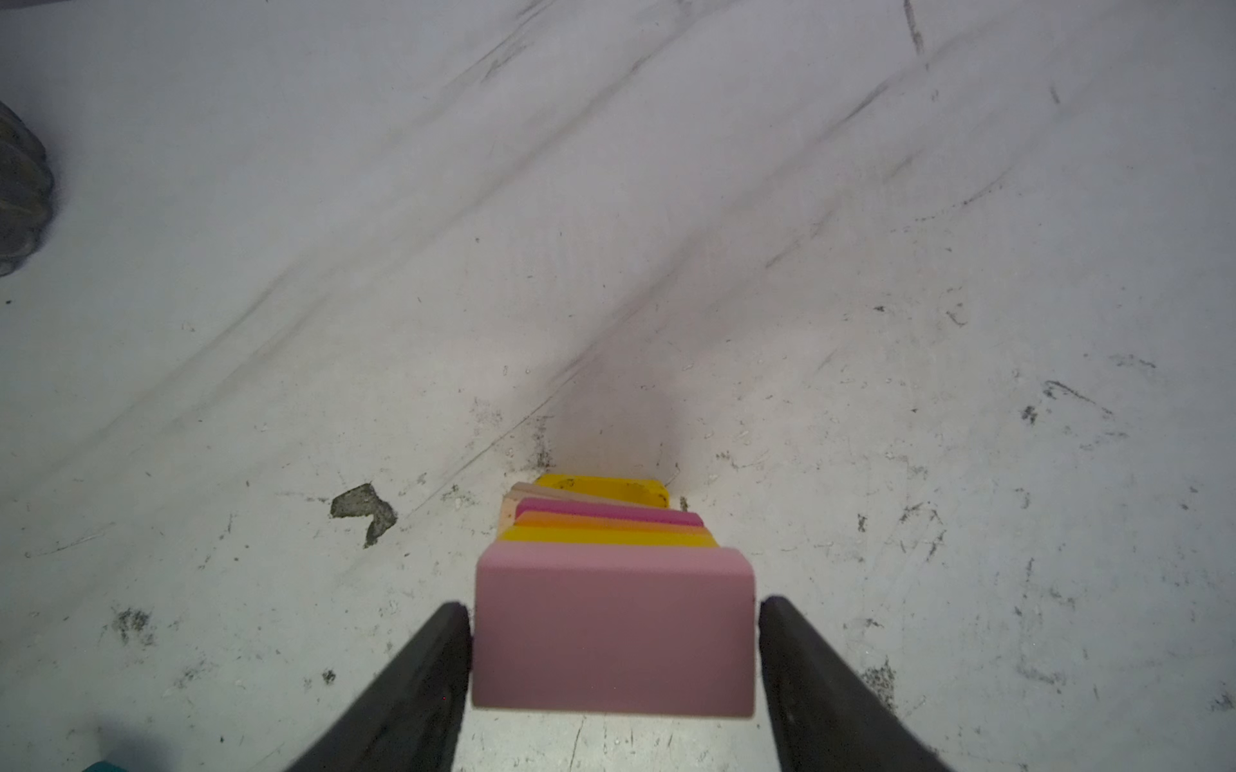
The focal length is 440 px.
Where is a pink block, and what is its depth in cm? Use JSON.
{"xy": [611, 628], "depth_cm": 8.7}
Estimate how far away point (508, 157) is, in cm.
22.2
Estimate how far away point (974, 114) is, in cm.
22.1
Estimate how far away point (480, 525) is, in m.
0.208
